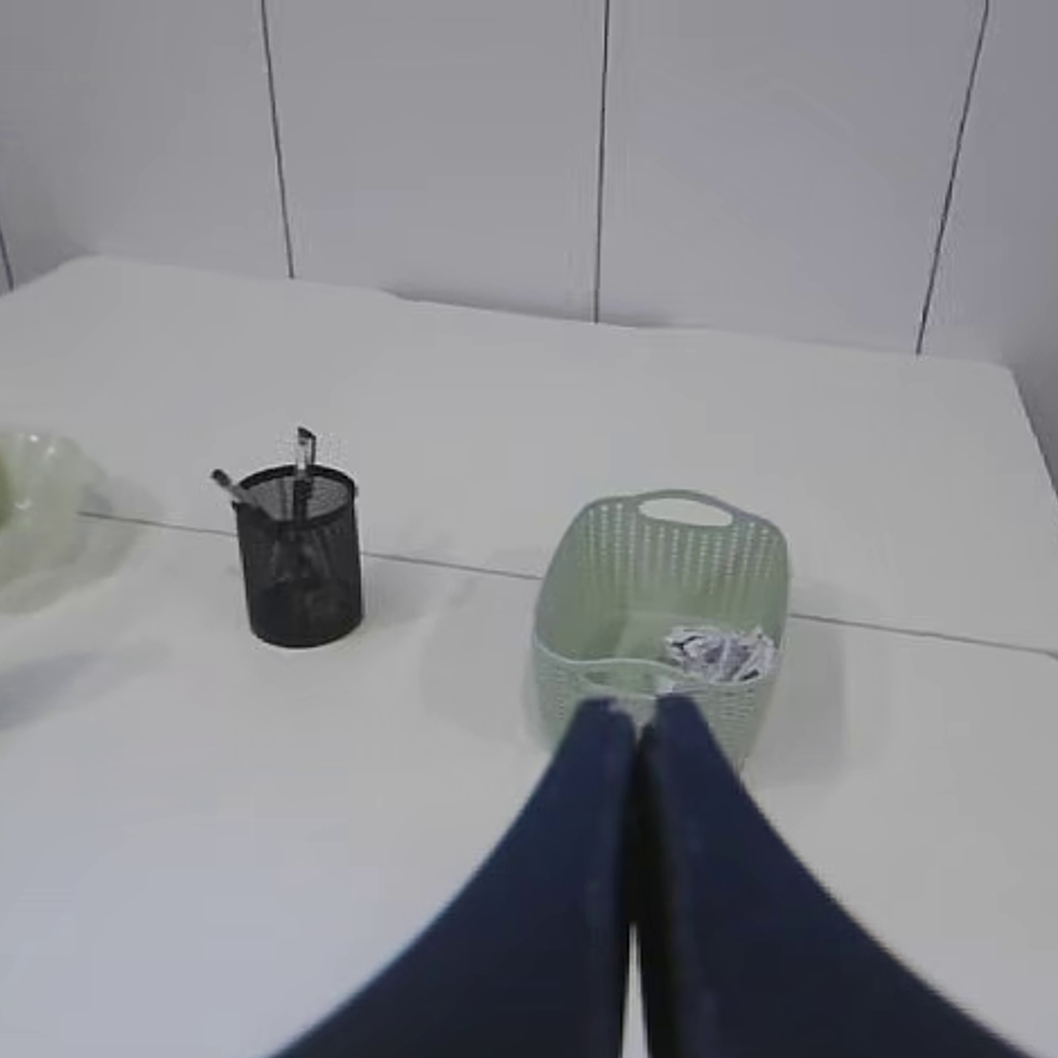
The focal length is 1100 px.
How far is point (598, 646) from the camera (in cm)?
78.6
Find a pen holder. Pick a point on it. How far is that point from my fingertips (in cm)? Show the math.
Where the fingertips would meet: at (630, 730), depth ≈ 12.1 cm
Pen holder: at (298, 547), depth ≈ 74.0 cm
Forward = object depth − fingertip depth = 74.0 − 12.1 = 61.9 cm
Right of the fingertips ≈ -22.7 cm
Down from the fingertips ≈ 0.7 cm
Straight-line distance = √(forward² + right² + down²) = √(61.9² + (-22.7)² + 0.7²) = 65.9 cm
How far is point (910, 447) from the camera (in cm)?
109.7
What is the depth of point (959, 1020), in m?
0.07
